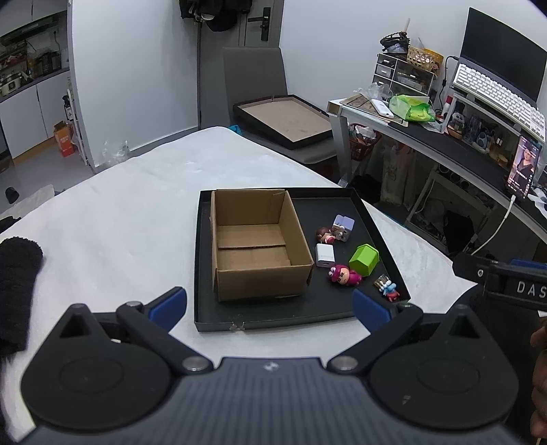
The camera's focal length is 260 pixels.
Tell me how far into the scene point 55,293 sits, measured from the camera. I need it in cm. 37.2cm
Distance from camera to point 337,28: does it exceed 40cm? Yes
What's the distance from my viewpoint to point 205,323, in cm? 36.1cm
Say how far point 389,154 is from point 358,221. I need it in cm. 43.7cm
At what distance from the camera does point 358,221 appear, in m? 0.602m
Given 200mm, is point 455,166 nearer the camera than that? No
